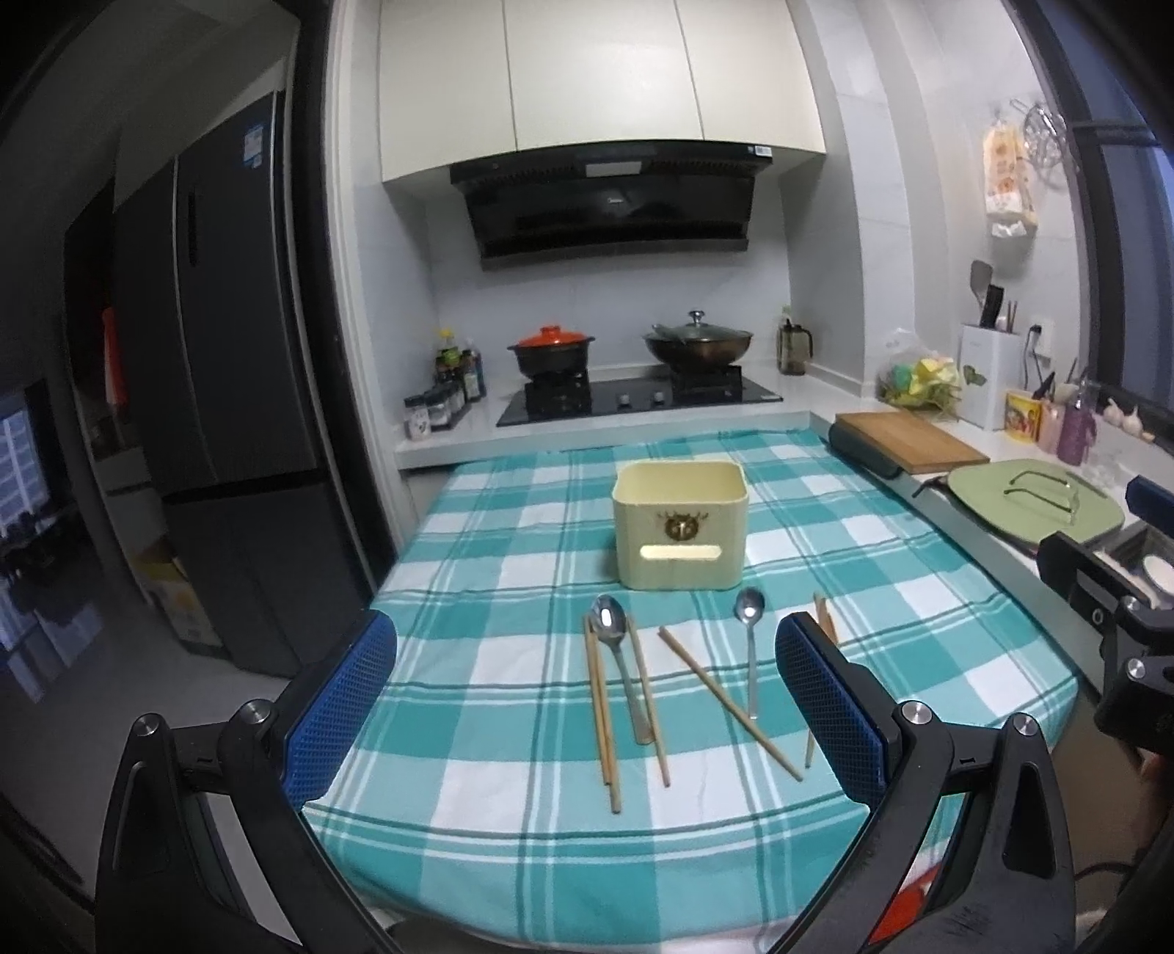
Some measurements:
If the camera had to dodge the wooden cutting board seen at (923,448), which way should it dodge, right or left?
left
If you cut the picture in two and binned the half with the part of the wooden cutting board seen at (923,448), which half, right or left, did you bin?
right
